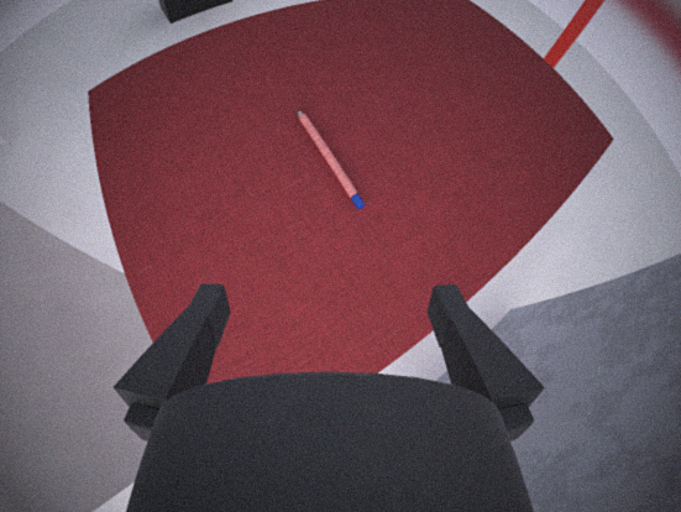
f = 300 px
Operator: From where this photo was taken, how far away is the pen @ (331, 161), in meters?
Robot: Approximately 0.280 meters.
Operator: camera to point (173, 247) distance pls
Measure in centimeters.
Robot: Approximately 24.3 centimeters.
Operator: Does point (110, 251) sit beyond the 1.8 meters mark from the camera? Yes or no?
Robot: No.
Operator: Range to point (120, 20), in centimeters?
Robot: Approximately 137.6 centimeters.
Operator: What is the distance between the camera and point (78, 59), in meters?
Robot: Approximately 1.214 meters.
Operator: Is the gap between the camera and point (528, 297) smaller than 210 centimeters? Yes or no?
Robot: Yes.
